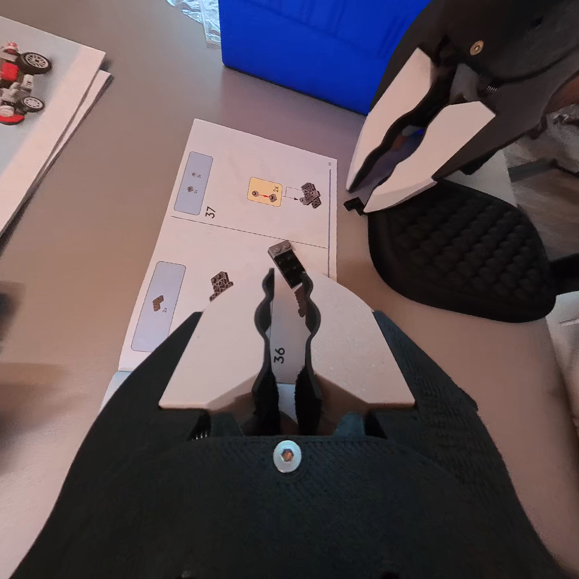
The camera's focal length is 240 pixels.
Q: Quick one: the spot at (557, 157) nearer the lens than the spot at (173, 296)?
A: No
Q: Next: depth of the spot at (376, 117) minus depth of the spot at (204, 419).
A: It's 11.3 cm deeper.
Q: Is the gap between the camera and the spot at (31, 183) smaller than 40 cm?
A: Yes
